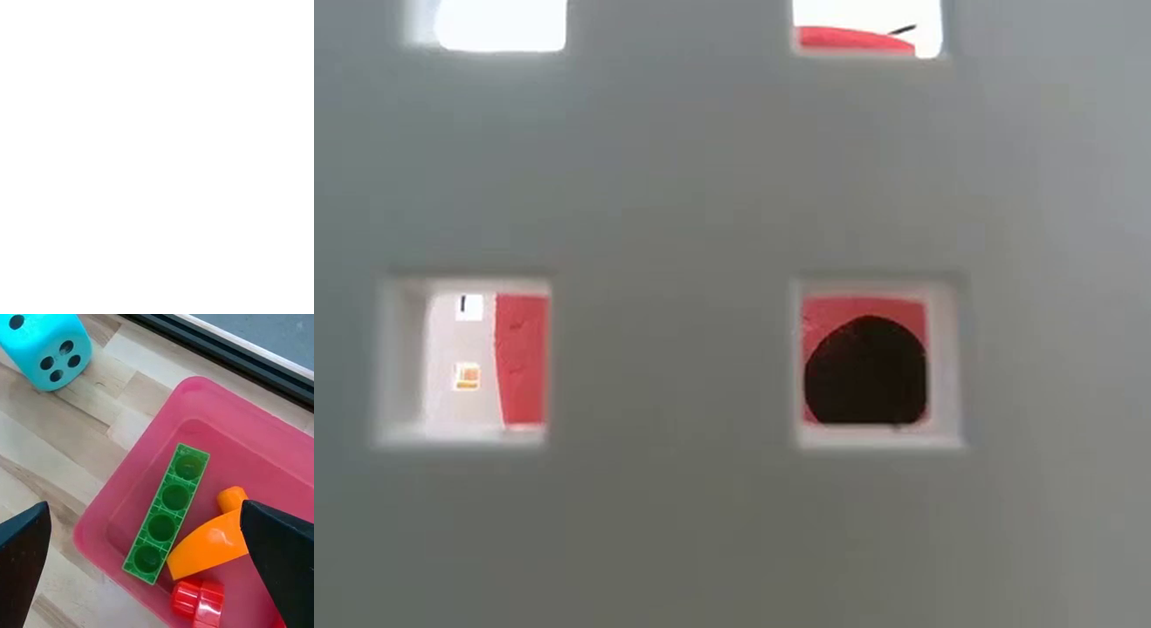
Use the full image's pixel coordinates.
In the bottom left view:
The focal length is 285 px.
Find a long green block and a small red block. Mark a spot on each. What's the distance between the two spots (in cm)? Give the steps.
Long green block: at (167, 514), depth ≈ 25.6 cm
Small red block: at (197, 597), depth ≈ 21.6 cm
Offset in the image plane ≈ 6.0 cm
Depth offset = 25.6 - 21.6 = 4.0 cm
Total distance = sqrt(offset in the image plane^2 + depth offset^2) = sqrt(6.0^2 + 4.0^2) = 7.2 cm
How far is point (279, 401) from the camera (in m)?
0.302
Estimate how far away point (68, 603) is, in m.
0.289
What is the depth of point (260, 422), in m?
0.272
